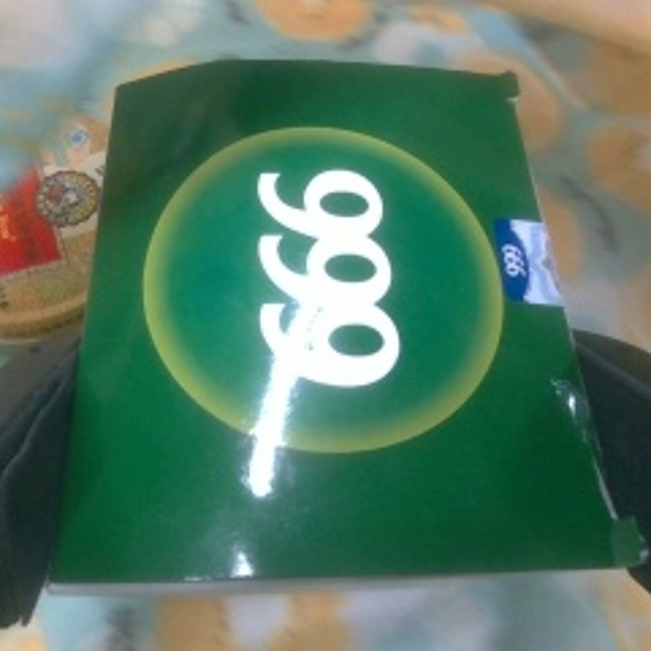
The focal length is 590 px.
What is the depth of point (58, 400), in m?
0.07
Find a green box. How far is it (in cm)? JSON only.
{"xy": [332, 413], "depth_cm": 7.1}
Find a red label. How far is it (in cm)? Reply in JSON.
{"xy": [14, 234], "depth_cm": 17.1}
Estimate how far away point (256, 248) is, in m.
0.08
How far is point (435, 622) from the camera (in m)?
0.14
